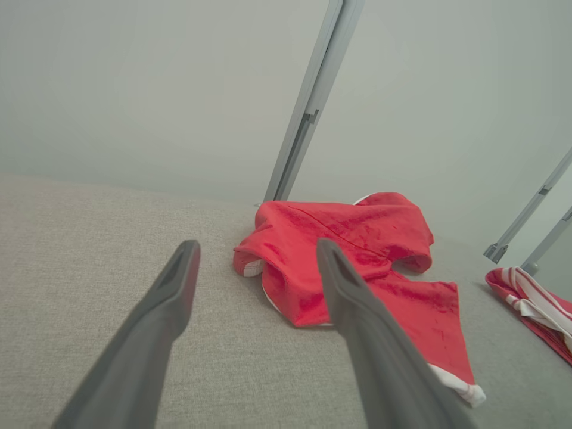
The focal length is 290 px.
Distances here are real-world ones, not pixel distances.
1. distance the point at [26, 158] and the point at [386, 328]
714 mm.
2. Do you think the point at [145, 65] or the point at [95, 190] is closer to the camera?
The point at [95, 190].
3. In this image, which is closer: the point at [457, 109] or the point at [386, 328]?
The point at [386, 328].
4. What's the camera's distance to the point at [26, 158]?
526 mm.
5. Camera-to-point at [534, 298] range?
400 mm.
6. Depth estimate for the point at [7, 353], please.
149 mm.
